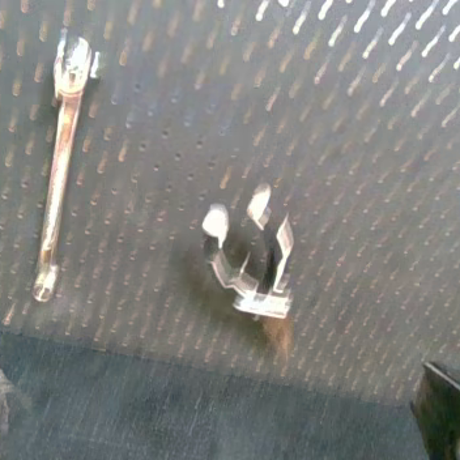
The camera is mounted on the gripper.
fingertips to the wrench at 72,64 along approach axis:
21.9 centimeters
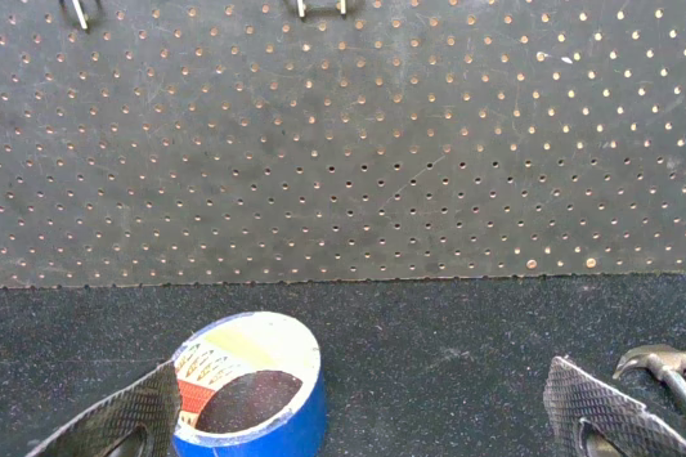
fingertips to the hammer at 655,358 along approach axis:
12.7 centimeters
